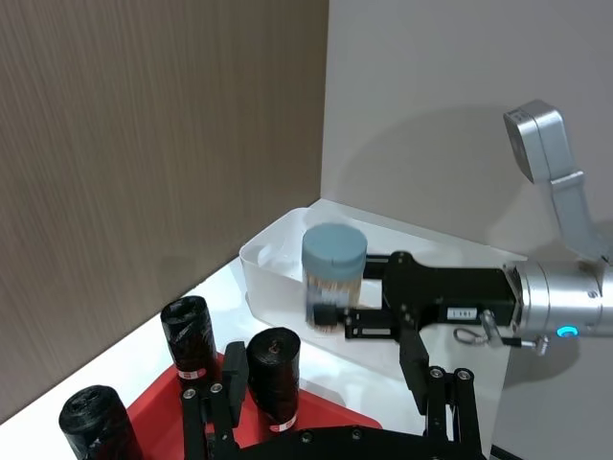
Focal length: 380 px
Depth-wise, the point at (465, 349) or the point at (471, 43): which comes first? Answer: The point at (465, 349)
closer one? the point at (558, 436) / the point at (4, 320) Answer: The point at (4, 320)
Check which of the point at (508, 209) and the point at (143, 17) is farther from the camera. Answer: The point at (508, 209)
